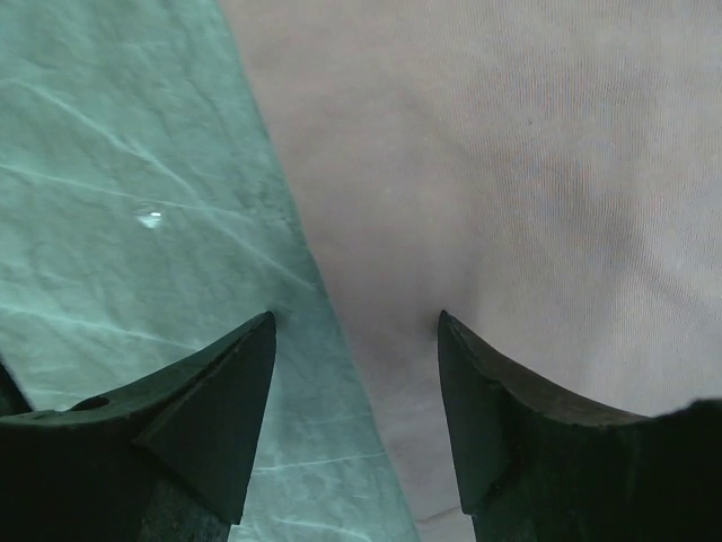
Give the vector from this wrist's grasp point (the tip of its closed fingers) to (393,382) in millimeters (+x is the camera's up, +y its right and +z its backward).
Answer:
(-23, 14, -14)

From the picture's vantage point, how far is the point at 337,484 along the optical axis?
0.627ft

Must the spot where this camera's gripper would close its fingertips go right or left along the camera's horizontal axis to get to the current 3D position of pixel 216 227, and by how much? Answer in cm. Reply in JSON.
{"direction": "left", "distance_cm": 4.2}

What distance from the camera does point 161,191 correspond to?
13.0 centimetres

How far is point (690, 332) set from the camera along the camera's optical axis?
153 mm

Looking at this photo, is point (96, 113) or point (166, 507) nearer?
point (166, 507)

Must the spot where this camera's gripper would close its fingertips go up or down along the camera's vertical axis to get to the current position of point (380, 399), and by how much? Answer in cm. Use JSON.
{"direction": "down", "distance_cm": 3.1}

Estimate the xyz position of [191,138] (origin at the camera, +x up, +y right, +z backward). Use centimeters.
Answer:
(3.6, -5.0, -12.3)

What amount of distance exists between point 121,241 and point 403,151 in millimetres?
92

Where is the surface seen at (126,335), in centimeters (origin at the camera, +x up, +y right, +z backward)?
(-2.4, -8.5, -15.5)

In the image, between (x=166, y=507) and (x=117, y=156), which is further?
(x=117, y=156)

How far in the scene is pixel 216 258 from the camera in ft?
0.461

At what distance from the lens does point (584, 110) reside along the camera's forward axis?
11.9cm

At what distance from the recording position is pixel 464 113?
0.119m

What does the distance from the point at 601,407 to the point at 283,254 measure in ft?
0.320

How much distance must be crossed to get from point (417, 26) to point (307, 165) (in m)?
0.046

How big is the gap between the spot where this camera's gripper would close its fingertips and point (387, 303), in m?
0.013

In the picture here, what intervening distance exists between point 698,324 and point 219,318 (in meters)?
0.165

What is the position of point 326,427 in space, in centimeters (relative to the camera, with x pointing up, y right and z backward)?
(-6.3, -1.7, -17.5)

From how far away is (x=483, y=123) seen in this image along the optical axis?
121 mm

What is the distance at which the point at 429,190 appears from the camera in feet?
0.425

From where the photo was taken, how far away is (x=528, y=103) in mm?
118

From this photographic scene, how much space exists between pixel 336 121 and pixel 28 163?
0.090 m

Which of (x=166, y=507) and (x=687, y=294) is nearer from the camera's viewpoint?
(x=166, y=507)

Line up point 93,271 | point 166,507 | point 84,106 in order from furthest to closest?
point 93,271 → point 84,106 → point 166,507

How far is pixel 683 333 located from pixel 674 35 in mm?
97

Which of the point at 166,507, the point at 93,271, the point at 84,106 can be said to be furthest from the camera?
the point at 93,271
